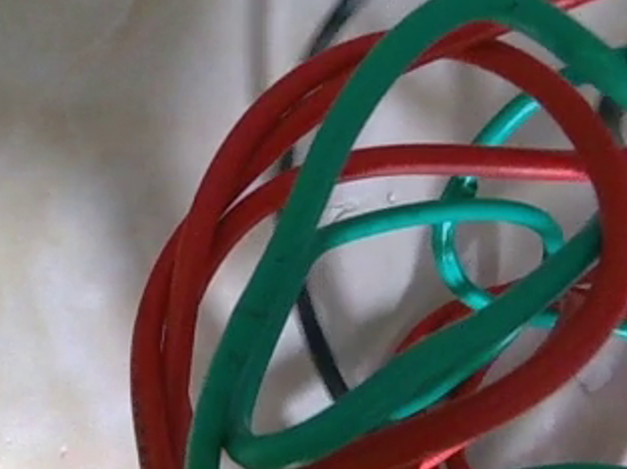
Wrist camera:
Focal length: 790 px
i need the depth for point [275, 321]
A. 70 mm
B. 122 mm
C. 214 mm
A. 70 mm
Would you say point [161, 449] or point [69, 351] is farther from the camera?
A. point [161, 449]
B. point [69, 351]
B. point [69, 351]
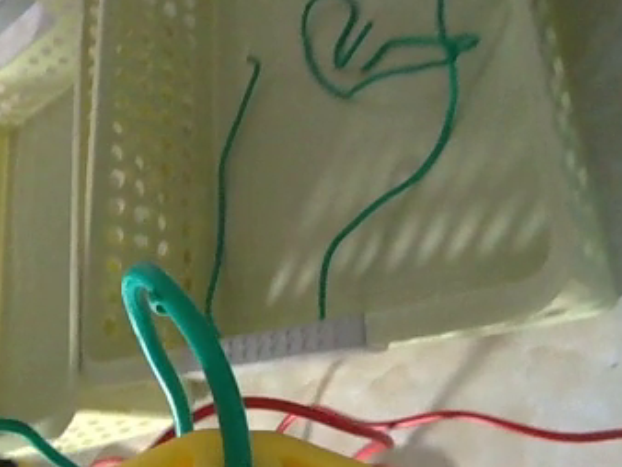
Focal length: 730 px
i need the depth for point [118, 26]
A. 82 mm
B. 375 mm
C. 226 mm
D. 136 mm
B. 375 mm
Would you say point [567, 76] or point [2, 122] is farther from the camera?
A. point [567, 76]
B. point [2, 122]
B. point [2, 122]
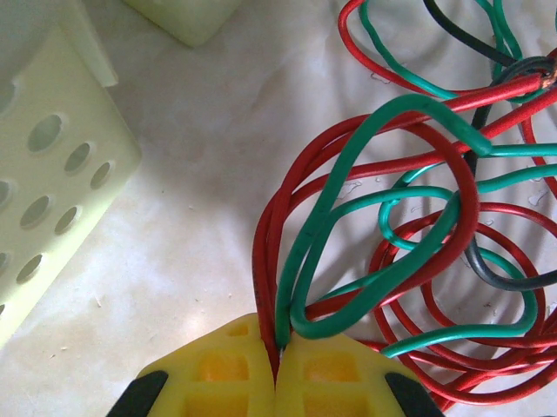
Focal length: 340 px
i need the depth for point [259, 159]
A. 61 mm
B. 123 mm
C. 30 mm
B. 123 mm
Would you say point [191, 360] or point [358, 56] is farther from the camera?
A. point [191, 360]
B. point [358, 56]
B. point [358, 56]
